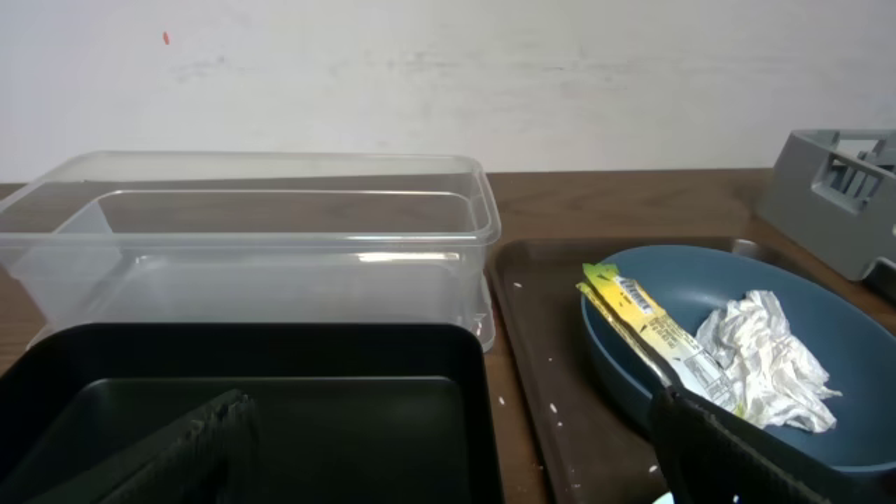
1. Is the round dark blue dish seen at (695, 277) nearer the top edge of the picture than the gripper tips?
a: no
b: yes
b
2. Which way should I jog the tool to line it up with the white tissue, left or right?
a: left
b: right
b
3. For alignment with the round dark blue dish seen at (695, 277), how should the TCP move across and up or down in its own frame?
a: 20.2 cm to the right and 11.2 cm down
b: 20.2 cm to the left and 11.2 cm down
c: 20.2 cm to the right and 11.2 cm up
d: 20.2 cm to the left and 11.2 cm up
a
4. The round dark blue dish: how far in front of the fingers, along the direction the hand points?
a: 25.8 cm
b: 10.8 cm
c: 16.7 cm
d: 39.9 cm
a
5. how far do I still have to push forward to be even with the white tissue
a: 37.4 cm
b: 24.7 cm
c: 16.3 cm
c
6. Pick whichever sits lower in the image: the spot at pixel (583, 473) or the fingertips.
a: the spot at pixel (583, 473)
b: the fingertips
a
